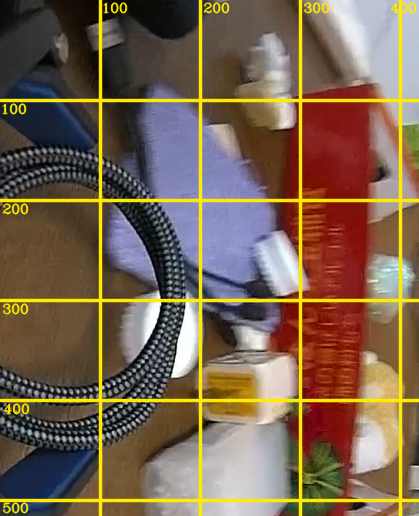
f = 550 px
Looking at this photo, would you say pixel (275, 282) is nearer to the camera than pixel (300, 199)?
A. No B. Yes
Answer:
B. Yes
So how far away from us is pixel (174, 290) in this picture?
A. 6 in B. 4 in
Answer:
A. 6 in
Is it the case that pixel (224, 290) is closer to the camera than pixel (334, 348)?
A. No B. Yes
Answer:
B. Yes
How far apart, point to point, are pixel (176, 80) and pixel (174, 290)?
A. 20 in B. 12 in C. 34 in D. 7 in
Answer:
D. 7 in
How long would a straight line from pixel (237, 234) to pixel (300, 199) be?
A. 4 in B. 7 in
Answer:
A. 4 in
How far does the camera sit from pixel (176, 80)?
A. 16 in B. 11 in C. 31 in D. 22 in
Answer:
B. 11 in
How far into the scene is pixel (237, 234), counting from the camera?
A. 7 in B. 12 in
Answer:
B. 12 in
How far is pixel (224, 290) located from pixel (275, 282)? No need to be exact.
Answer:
2 in
